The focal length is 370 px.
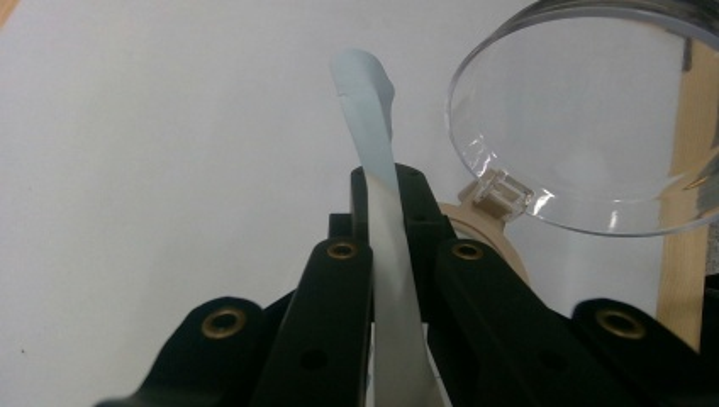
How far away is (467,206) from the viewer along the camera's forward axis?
0.519 feet

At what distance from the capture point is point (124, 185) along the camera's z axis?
0.252m

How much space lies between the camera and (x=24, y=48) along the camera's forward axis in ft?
0.908

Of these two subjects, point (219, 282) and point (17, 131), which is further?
point (17, 131)

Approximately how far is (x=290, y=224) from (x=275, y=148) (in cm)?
5.7

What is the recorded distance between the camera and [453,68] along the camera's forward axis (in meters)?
0.282

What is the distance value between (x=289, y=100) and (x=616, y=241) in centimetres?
25.1

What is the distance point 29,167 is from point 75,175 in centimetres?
3.3

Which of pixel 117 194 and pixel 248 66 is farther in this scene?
pixel 248 66

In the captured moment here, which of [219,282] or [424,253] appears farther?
[219,282]

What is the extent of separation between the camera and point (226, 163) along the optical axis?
0.258 metres

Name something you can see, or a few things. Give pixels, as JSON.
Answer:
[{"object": "clear round container", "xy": [585, 119]}]

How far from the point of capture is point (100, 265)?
238 millimetres

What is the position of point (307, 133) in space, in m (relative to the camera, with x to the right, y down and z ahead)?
(-0.037, -0.051, 0.265)

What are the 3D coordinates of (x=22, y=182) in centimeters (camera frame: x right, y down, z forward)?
(-23.1, -1.5, 25.1)

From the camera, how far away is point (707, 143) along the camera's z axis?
26.3 centimetres

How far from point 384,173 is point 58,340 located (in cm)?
24.9

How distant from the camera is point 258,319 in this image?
0.207ft
